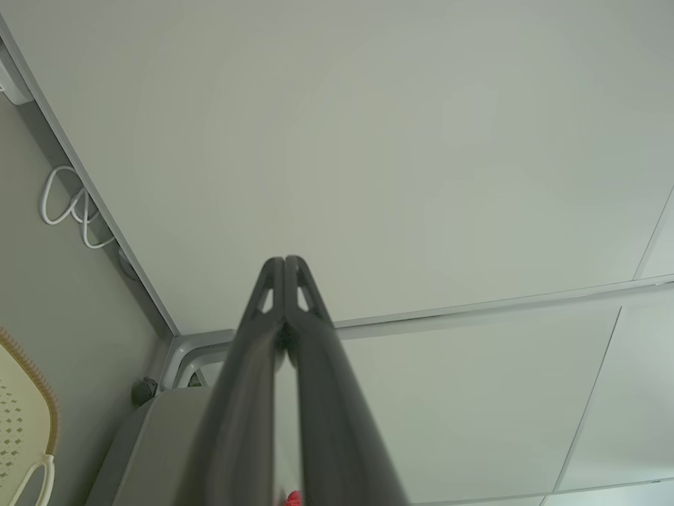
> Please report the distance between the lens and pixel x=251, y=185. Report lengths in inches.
27.3 inches.
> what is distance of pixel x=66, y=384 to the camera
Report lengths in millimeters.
607 millimeters.
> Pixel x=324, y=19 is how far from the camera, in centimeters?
53.9 centimeters.
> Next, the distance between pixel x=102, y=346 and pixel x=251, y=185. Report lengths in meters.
0.500 meters.
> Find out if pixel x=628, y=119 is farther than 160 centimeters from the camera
No.
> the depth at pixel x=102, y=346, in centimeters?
72.0 centimeters.
